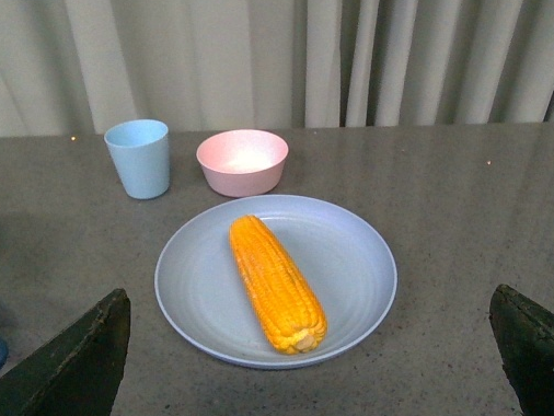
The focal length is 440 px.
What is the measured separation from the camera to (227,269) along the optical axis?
0.440m

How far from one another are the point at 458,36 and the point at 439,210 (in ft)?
1.028

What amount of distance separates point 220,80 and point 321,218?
0.317 m

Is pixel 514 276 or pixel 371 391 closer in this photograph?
pixel 371 391

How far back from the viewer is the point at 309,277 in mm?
431

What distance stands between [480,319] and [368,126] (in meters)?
0.433

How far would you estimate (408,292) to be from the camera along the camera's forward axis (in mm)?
422

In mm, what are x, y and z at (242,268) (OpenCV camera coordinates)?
(-32, 55, 400)

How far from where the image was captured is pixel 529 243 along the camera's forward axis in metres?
0.484

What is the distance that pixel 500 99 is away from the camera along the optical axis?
744mm

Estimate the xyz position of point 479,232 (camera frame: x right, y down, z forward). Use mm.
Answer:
(231, 28, 499)

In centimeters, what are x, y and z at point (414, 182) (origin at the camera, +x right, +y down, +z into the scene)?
(18.6, -3.5, 59.2)

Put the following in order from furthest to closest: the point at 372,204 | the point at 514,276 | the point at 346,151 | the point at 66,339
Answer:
the point at 346,151 > the point at 372,204 > the point at 514,276 > the point at 66,339

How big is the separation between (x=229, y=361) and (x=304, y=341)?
61mm

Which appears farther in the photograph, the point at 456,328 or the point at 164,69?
the point at 164,69

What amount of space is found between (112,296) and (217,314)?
0.310m

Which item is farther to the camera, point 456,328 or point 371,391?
point 456,328

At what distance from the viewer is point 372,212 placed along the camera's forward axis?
0.531 metres

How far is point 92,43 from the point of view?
62.8cm

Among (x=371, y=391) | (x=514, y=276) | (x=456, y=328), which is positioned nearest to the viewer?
(x=371, y=391)

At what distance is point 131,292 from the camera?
0.423m

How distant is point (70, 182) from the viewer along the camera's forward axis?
1.956 ft

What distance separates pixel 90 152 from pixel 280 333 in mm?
478
